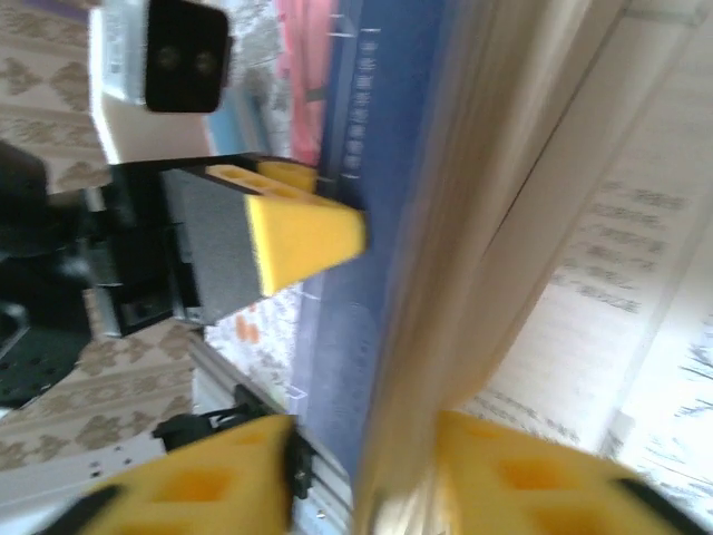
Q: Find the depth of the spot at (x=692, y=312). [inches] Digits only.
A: 8
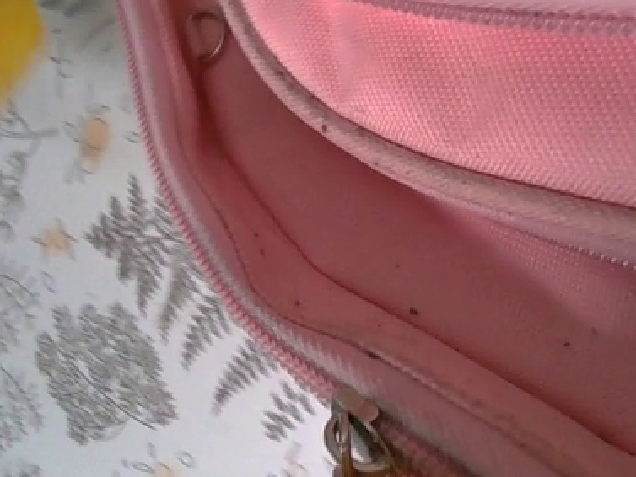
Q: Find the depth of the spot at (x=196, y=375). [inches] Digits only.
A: 8
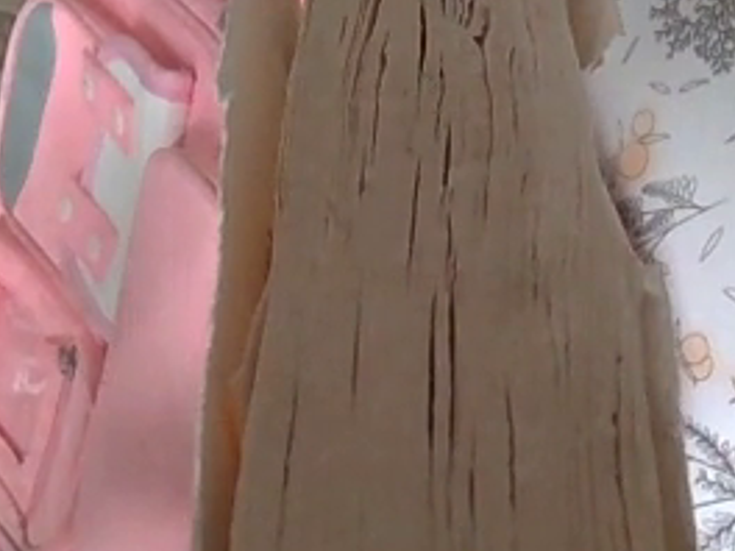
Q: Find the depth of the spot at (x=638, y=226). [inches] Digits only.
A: 13
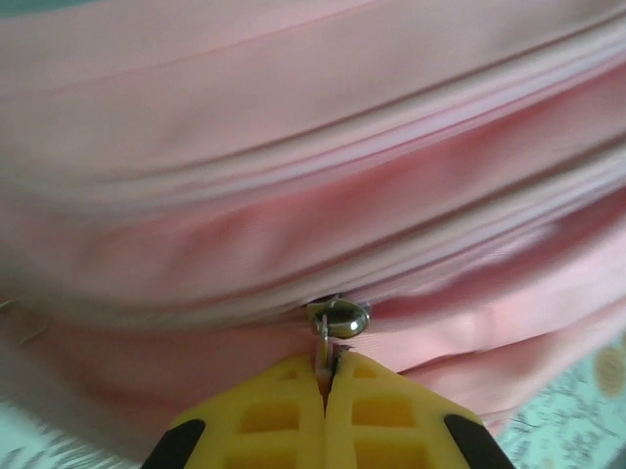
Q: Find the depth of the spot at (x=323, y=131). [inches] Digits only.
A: 5
